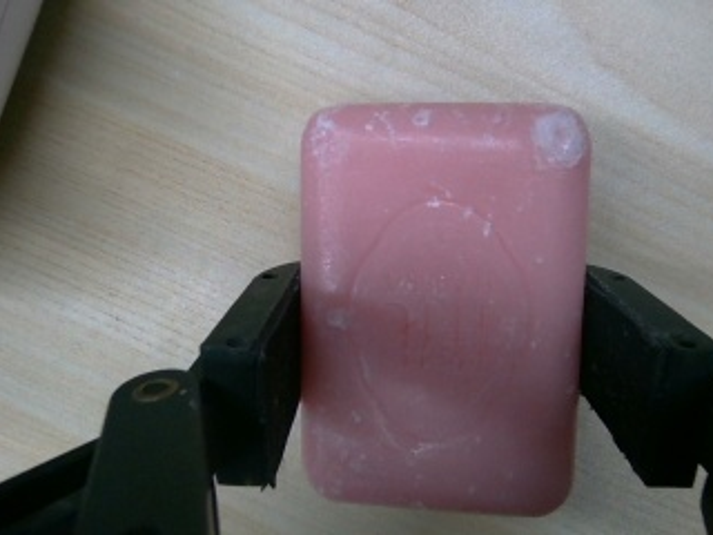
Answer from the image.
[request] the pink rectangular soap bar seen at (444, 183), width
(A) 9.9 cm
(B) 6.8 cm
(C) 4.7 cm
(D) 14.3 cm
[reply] C
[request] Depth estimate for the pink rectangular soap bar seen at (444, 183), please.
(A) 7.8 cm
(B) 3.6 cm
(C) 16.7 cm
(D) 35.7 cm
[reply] A
